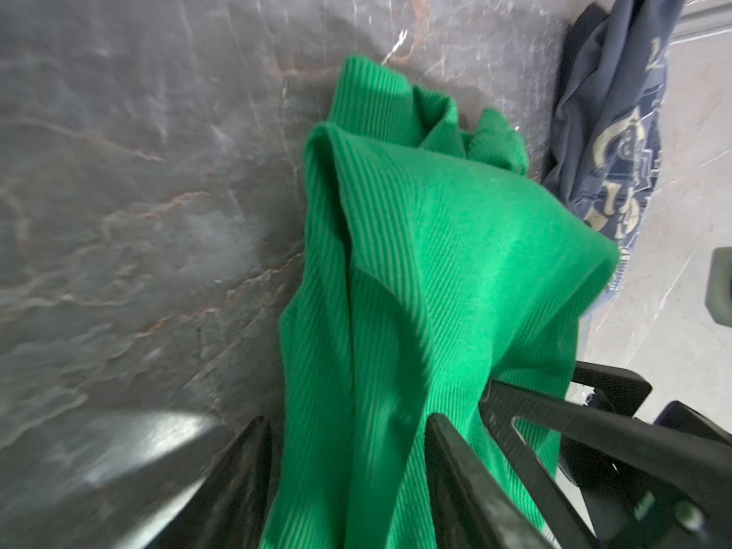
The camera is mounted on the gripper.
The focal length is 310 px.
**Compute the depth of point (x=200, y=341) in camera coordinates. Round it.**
~8 centimeters.

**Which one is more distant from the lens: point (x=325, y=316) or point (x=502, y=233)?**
Point (x=502, y=233).

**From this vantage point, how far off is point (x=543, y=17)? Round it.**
~19 centimeters.

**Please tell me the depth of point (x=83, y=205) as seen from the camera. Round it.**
~6 centimeters.

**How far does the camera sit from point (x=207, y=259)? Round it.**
~8 centimeters.

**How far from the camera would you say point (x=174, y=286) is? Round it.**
~7 centimeters.

